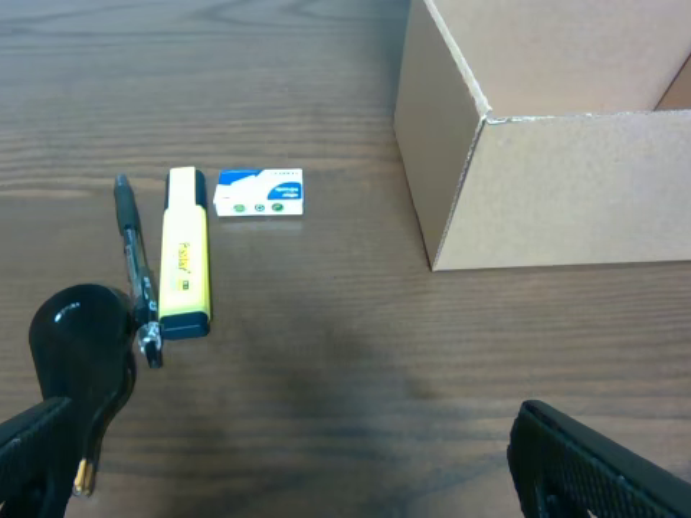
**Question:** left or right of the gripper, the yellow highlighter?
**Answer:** left

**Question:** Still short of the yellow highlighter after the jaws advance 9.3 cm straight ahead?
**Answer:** yep

